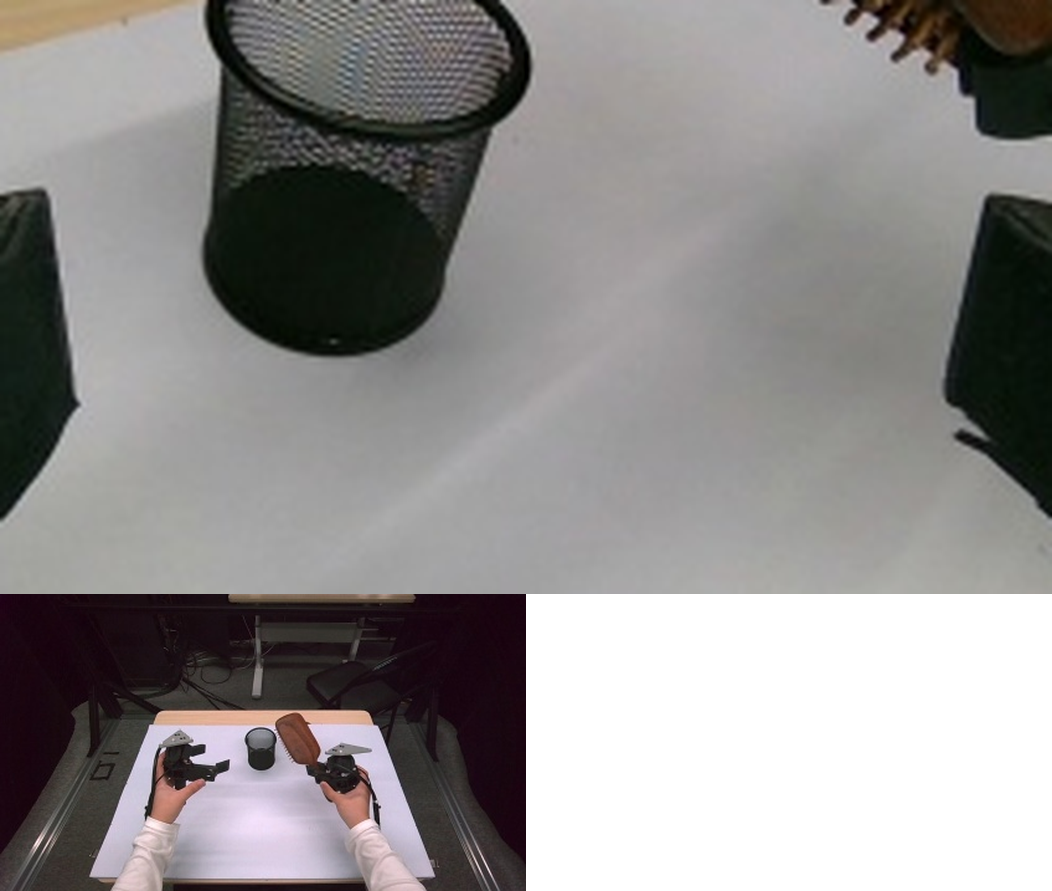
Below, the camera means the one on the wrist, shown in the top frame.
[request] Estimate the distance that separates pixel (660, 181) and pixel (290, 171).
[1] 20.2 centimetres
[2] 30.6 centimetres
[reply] 1
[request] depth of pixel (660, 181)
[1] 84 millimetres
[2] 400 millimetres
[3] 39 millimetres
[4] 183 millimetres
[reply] 2
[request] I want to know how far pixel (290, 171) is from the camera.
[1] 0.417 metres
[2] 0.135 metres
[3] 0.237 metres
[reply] 3
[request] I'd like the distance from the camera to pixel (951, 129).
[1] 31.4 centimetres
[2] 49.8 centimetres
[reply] 2
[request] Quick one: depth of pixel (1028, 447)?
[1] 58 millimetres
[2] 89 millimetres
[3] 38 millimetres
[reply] 2
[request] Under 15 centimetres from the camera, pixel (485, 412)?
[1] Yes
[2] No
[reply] 2
